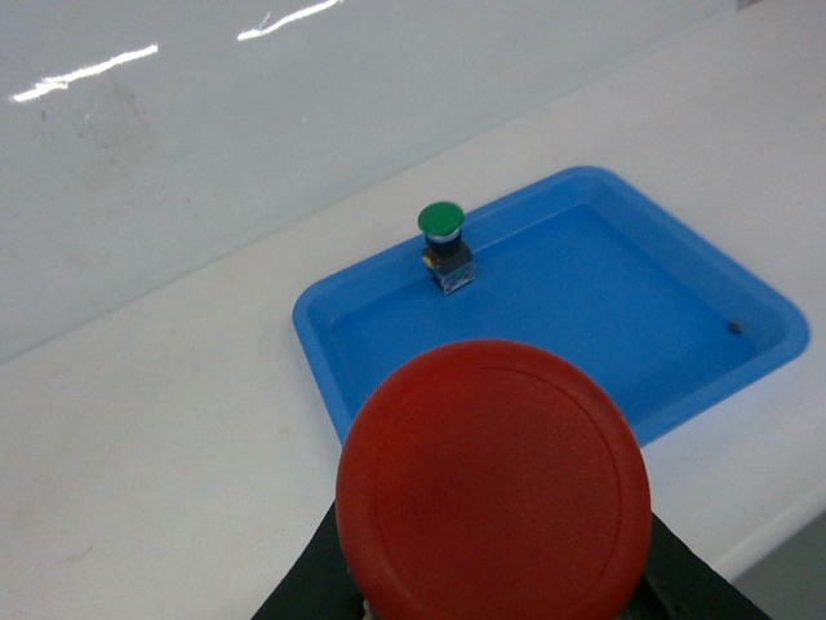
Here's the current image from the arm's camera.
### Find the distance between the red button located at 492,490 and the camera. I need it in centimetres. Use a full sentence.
The range from the camera to the red button located at 492,490 is 6.1 cm.

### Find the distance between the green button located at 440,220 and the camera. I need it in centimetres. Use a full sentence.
The range from the camera to the green button located at 440,220 is 42.1 cm.

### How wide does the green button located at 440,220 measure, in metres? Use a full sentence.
The green button located at 440,220 measures 0.037 m across.

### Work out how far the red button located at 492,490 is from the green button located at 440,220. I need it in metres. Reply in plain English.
Straight-line distance, the red button located at 492,490 to the green button located at 440,220: 0.373 m.

